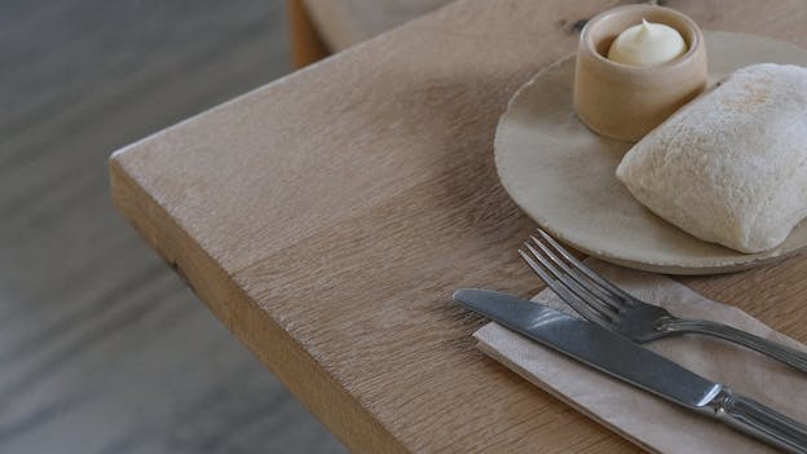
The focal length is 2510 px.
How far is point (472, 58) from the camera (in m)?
1.212
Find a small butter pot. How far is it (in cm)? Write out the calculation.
Location: (634, 84)
Opposite edges: (581, 118), (696, 25)
Apparent size = √((696 − 581)² + (118 − 25)²) = 148 px
Real size ≈ 6.6 cm
Depth = focal length × real size / apparent size = 2510 × 6.6 / 148 = 111.9 cm
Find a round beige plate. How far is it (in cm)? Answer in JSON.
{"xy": [605, 206], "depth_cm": 109.7}
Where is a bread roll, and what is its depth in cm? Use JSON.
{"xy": [750, 154], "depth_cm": 105.9}
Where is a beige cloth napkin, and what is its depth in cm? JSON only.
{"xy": [711, 439], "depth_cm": 99.0}
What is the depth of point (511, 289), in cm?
106.9
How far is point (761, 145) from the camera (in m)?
1.061
